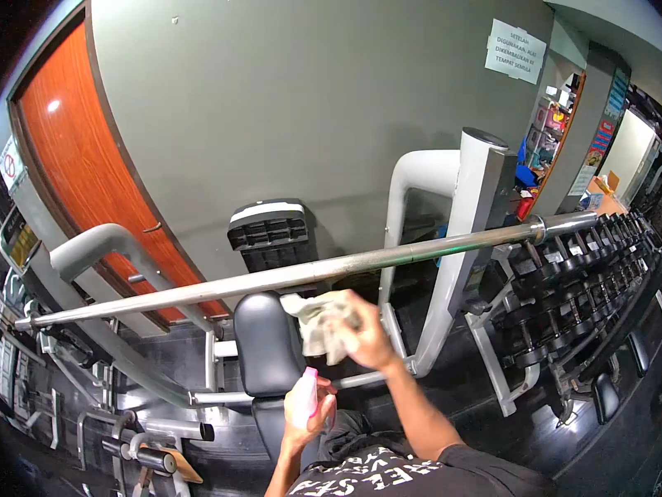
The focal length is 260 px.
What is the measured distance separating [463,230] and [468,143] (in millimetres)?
187

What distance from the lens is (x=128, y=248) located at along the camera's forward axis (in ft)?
2.90

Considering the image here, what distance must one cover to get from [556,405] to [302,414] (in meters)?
1.88

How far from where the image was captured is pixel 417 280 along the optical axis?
4.659 ft

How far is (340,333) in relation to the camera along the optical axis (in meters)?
0.32

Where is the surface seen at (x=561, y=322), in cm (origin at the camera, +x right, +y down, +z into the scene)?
(114.5, 35.9, 83.7)

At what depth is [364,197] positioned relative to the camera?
0.98 meters

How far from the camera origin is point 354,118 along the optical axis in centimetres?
81.1

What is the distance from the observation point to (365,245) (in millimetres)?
1223

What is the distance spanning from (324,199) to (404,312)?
1058 millimetres

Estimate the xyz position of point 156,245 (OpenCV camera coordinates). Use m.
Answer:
(-0.803, -0.025, 0.964)

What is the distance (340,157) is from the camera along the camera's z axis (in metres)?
0.87

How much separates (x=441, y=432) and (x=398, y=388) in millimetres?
119

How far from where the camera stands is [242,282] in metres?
0.38

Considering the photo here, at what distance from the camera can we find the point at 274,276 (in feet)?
1.23

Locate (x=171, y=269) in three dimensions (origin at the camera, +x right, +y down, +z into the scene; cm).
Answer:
(-78.4, 9.1, 106.0)

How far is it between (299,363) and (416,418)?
24.42 inches

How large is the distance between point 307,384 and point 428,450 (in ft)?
0.81
